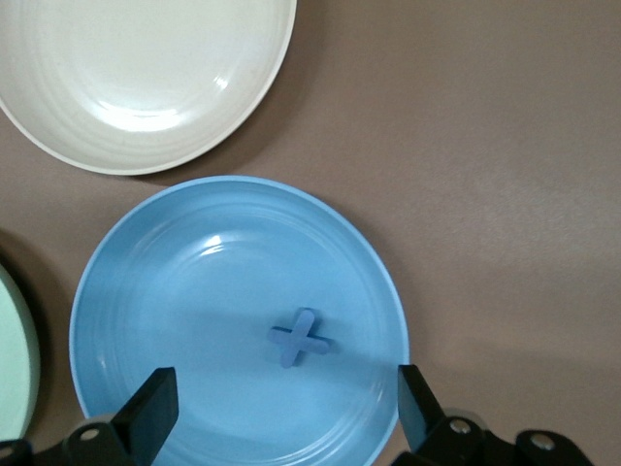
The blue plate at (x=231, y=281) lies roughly 86 mm from the fingertips.
